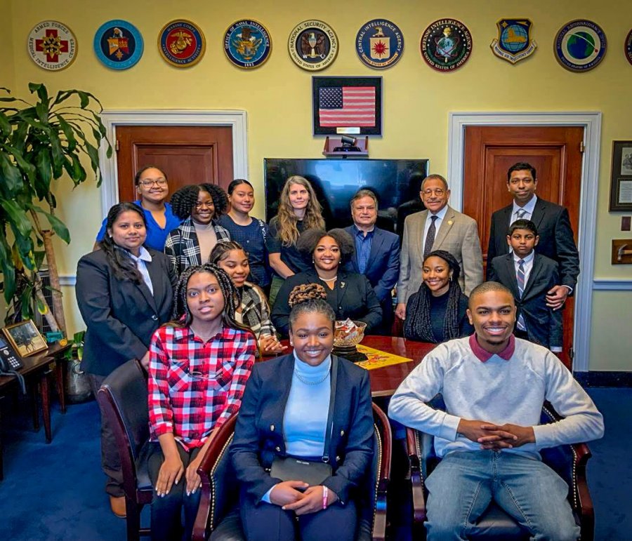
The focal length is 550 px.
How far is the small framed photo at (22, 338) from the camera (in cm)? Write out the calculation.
Edges: (16, 323), (36, 353)
Physical size ≈ 23.3 cm
Apparent size = √((36 − 16)² + (353 − 323)²) = 36 px
Depth = focal length × physical size ÷ apparent size = 550 × 23.3 ÷ 36 = 356.0 cm
